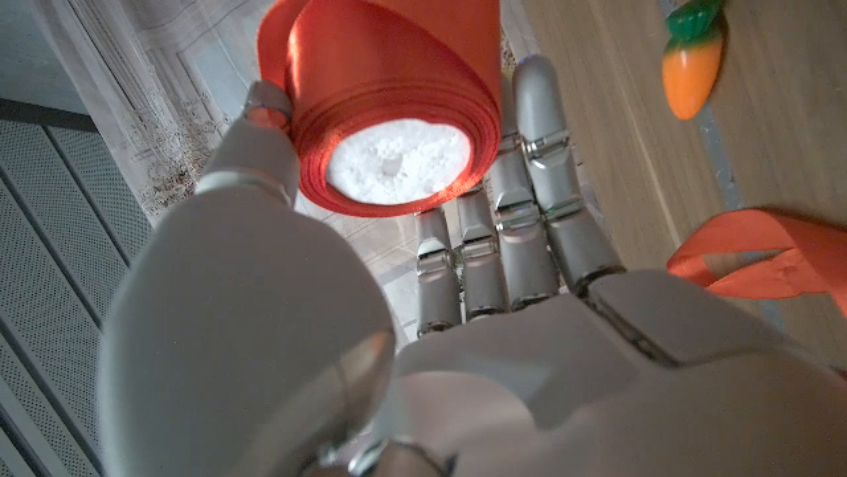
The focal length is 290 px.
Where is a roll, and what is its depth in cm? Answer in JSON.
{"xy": [391, 111], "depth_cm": 8.3}
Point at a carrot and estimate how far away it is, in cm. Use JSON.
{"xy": [695, 66], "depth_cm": 24.6}
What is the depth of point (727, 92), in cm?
25.8
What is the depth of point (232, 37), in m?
0.555
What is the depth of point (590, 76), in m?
0.423
